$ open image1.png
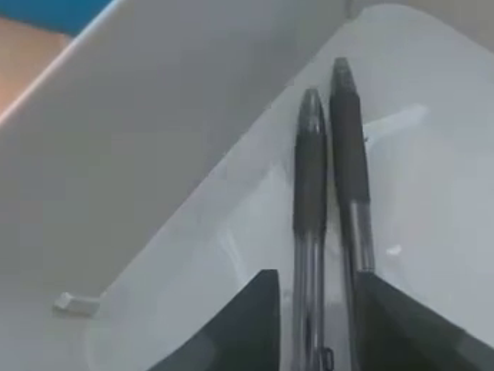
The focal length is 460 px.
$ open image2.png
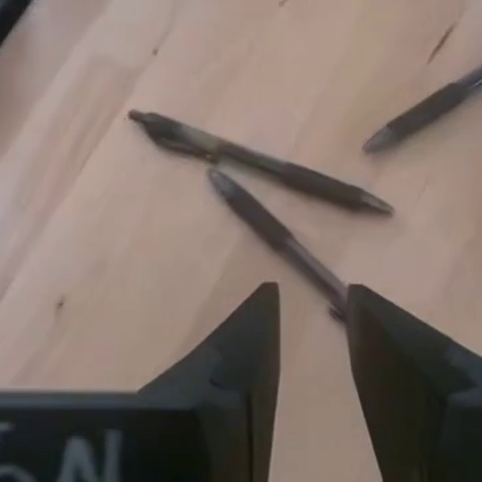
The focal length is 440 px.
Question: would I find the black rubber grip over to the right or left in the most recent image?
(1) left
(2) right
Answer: 2

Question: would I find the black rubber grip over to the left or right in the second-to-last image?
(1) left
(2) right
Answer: 2

